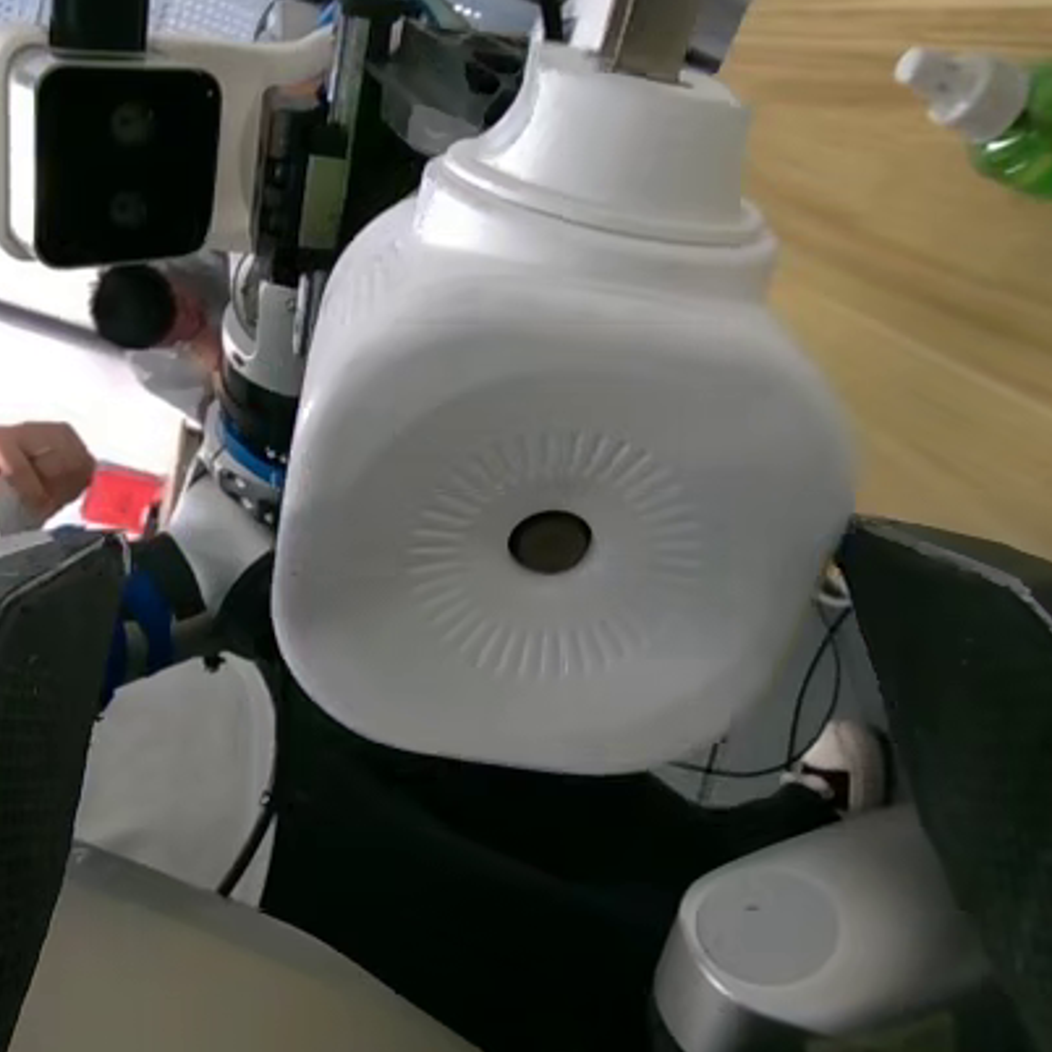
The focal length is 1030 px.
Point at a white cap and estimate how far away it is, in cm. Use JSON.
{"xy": [974, 90], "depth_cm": 35.0}
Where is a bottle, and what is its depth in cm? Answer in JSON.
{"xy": [1042, 124], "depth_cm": 35.7}
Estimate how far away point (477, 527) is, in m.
0.097
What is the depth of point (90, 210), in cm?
21.1
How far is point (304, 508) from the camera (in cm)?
9.6
